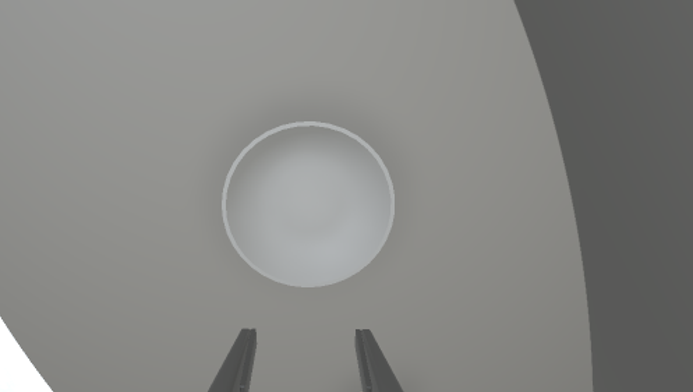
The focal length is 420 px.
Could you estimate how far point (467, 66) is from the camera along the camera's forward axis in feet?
1.017

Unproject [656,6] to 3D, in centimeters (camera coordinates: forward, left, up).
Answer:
(42.1, -42.0, 24.5)

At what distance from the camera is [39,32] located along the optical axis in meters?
0.263

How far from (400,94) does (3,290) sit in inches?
16.62

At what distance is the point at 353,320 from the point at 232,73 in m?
0.227

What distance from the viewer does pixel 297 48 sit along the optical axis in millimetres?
294

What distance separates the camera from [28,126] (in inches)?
11.12

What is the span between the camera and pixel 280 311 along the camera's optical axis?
349mm

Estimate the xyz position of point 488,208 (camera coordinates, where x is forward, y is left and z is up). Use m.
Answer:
(0.343, -0.120, -0.011)

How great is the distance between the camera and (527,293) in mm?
372

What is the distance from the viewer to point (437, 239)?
34.6 cm

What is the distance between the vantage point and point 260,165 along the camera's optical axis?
0.993ft

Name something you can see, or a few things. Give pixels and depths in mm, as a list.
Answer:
- bowl [308, 204]: 322 mm
